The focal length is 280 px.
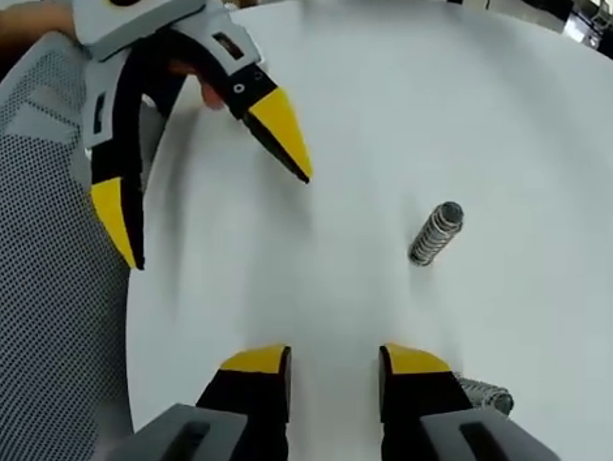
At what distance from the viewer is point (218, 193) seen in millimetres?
195

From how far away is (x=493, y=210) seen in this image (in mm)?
163

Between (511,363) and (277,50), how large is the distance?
0.362 metres

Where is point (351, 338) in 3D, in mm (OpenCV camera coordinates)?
(24, 60, 145)

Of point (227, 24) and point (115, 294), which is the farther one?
point (115, 294)

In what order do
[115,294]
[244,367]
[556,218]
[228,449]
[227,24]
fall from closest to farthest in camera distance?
1. [228,449]
2. [244,367]
3. [227,24]
4. [556,218]
5. [115,294]

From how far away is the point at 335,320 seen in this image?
15.1 cm

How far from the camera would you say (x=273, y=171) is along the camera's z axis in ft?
0.644

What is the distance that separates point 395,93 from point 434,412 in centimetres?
23.9

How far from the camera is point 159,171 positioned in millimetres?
214

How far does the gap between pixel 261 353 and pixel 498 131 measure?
9.76 inches

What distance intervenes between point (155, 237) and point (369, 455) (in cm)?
20.4

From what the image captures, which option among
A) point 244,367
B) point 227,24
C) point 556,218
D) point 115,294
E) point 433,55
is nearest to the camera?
point 244,367

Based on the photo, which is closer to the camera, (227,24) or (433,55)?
(227,24)

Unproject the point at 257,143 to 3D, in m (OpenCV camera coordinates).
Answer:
(-0.039, -0.069, 0.210)

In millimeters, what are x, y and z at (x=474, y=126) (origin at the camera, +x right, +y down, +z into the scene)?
(143, -90, 195)

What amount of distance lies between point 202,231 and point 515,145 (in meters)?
0.264

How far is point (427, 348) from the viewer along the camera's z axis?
13.7 centimetres

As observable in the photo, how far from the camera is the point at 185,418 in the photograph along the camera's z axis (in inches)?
2.27

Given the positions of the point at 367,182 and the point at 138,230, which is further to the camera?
the point at 367,182

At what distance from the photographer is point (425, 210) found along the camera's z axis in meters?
0.170

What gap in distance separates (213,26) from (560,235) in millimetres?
280

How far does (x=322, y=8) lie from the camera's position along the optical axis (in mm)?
313
